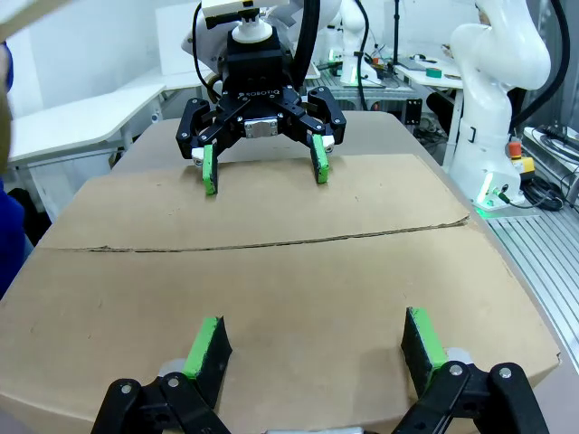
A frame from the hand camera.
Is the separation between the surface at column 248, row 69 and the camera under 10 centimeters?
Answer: nope
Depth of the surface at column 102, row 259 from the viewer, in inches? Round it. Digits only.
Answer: 8
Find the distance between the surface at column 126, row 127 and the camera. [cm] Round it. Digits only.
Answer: 90
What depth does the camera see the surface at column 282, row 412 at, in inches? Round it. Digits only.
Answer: 5
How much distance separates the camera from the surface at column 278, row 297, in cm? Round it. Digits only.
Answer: 17
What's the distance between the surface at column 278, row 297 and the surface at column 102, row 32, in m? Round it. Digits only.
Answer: 2.31
